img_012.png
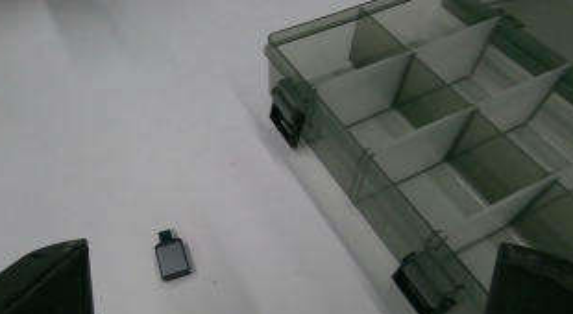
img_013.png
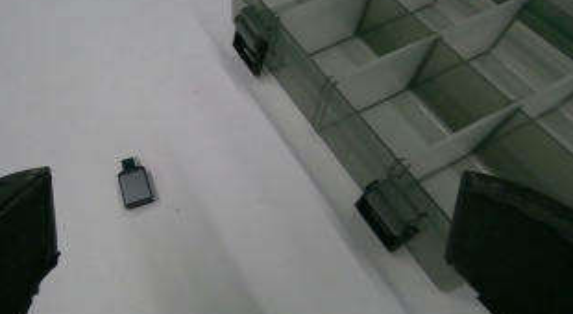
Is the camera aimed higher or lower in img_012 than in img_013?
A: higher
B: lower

A: higher

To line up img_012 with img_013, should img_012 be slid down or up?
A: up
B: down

A: up

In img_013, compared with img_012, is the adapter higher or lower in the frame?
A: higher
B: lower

A: higher

